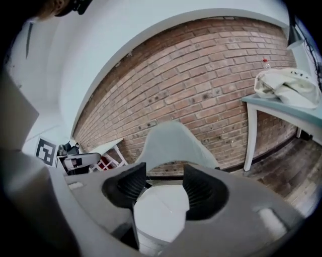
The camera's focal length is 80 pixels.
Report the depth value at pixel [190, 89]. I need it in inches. Roughly 19.2 inches from the viewpoint.
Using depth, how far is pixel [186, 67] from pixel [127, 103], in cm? My estimate is 58.0 centimetres.
